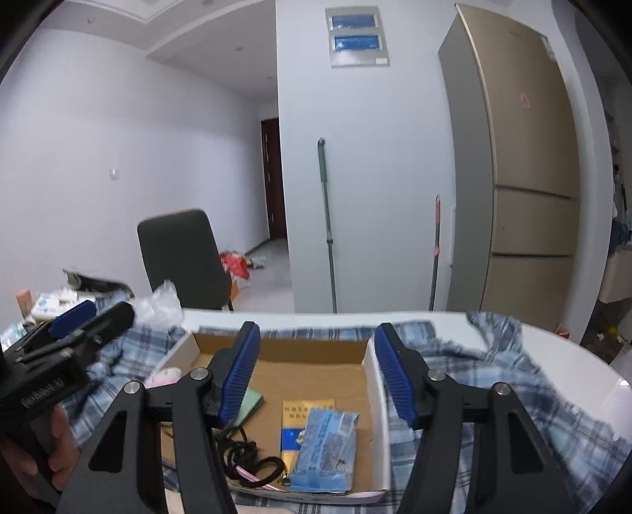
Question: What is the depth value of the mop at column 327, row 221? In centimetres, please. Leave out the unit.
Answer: 128.6

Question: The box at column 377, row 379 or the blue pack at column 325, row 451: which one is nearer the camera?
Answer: blue pack

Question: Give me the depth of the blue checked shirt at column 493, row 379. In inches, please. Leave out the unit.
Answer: 6.8

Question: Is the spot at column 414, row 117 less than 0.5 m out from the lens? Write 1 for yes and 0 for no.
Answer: 0

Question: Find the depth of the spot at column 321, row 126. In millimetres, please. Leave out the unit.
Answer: 1155

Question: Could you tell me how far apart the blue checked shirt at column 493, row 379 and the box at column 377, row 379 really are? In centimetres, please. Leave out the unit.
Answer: 12.4

